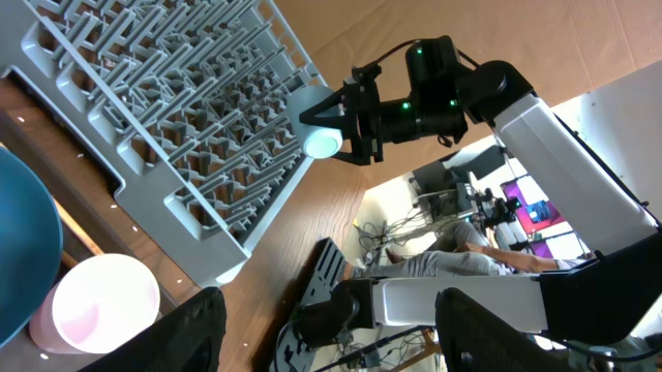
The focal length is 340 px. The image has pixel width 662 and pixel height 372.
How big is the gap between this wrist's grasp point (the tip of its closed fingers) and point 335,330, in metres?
0.41

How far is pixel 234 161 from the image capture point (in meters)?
0.46

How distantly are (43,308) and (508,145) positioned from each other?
0.46 metres

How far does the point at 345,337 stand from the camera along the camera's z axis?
483 millimetres

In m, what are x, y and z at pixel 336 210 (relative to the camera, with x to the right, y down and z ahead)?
(0.008, 0.056, 0.785)

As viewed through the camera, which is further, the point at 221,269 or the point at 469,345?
the point at 221,269

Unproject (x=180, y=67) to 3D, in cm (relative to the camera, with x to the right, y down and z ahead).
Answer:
(-23.8, -18.5, 51.9)

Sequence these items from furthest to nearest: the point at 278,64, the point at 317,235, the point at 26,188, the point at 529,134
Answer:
the point at 278,64
the point at 317,235
the point at 529,134
the point at 26,188

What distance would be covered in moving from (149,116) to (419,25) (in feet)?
2.09

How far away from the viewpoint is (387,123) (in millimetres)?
436

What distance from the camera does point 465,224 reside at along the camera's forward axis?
2.49 m

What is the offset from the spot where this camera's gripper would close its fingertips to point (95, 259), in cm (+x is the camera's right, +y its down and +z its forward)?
(-18.6, 2.4, 16.7)

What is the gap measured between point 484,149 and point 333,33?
2998mm

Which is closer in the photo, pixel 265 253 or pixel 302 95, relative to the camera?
pixel 302 95

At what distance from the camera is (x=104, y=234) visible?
0.35 meters

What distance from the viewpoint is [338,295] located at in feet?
1.53

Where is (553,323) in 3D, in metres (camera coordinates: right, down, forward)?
(0.218, 0.136, 0.329)

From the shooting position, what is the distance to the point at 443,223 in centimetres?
298.2

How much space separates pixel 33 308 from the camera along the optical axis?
0.25m

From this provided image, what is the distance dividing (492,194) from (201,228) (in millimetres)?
2692

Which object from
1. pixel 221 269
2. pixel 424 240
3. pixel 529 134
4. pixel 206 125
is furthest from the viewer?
pixel 424 240

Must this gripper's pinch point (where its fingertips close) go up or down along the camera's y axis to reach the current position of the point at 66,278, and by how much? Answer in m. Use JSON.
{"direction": "down", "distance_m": 0.034}

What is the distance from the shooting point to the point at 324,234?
0.70 metres

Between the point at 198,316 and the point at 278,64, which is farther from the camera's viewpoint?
the point at 278,64

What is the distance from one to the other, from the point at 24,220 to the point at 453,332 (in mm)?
358

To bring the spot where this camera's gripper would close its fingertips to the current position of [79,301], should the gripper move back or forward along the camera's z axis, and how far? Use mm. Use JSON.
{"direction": "forward", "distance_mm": 152}

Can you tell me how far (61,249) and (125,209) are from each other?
0.11 m
